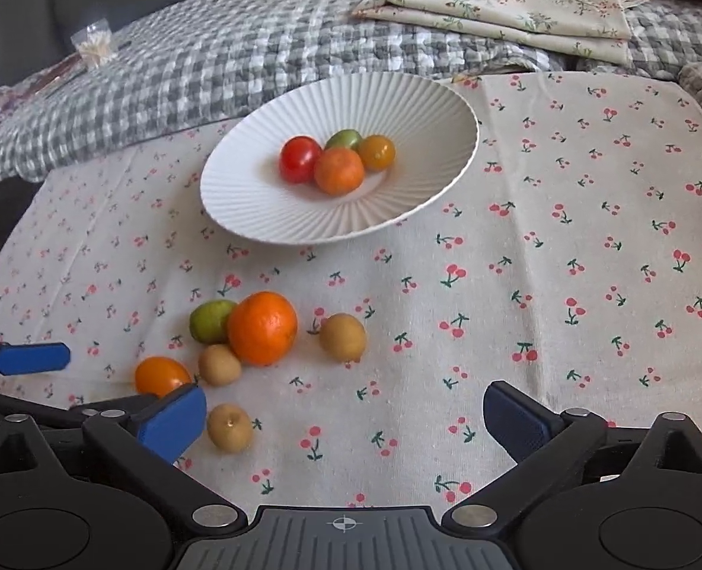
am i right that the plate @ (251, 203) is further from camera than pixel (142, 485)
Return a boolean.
true

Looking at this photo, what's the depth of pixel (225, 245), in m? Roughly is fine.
Depth: 0.33 m.

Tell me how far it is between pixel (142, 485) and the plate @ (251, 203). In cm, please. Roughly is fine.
Looks like 28 cm.

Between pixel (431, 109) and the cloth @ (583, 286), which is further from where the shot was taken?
Pixel (431, 109) is further away.

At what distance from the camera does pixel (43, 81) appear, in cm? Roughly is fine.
Pixel (43, 81) sits about 81 cm away.

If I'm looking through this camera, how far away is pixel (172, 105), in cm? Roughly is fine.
Around 47 cm.

